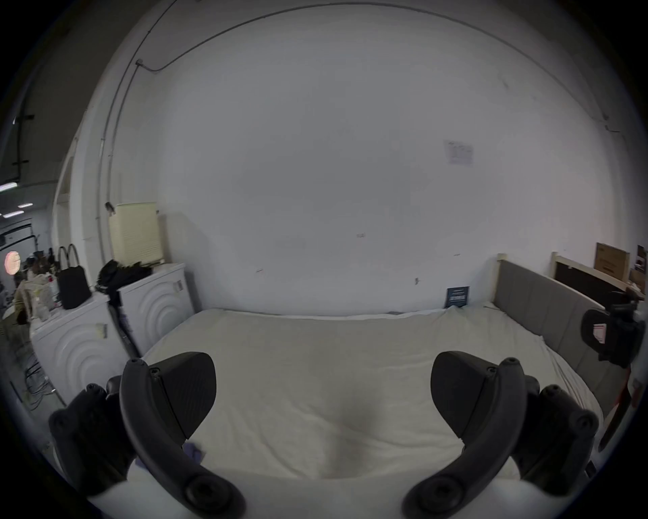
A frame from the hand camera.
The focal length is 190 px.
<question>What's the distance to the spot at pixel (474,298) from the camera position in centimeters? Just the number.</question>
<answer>105.5</answer>
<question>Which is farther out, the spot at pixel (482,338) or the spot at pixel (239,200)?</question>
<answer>spot at pixel (239,200)</answer>
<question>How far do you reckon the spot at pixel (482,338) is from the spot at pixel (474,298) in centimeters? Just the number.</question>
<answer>54.3</answer>
